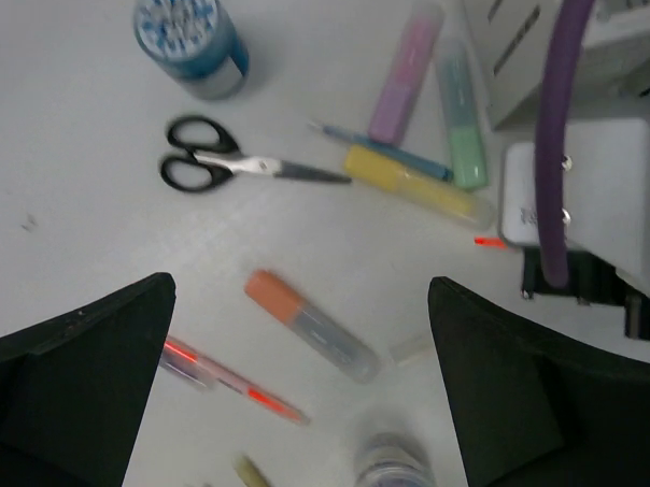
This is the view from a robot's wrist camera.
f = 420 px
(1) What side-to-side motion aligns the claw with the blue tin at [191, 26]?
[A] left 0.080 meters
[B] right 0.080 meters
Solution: [A] left 0.080 meters
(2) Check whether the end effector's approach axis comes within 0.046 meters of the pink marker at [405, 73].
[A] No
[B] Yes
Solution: [A] No
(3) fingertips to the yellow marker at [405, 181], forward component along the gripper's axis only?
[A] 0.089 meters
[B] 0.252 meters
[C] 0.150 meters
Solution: [C] 0.150 meters
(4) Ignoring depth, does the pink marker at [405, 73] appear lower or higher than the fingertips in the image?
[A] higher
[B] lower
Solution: [A] higher
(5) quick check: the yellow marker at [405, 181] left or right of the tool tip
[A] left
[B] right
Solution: [B] right
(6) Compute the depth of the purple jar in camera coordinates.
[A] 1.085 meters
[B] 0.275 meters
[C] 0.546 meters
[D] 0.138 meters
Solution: [B] 0.275 meters
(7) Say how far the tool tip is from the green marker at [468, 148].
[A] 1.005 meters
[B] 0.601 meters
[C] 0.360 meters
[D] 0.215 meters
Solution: [D] 0.215 meters
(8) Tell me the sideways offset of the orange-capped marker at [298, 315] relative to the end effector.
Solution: left 0.007 meters
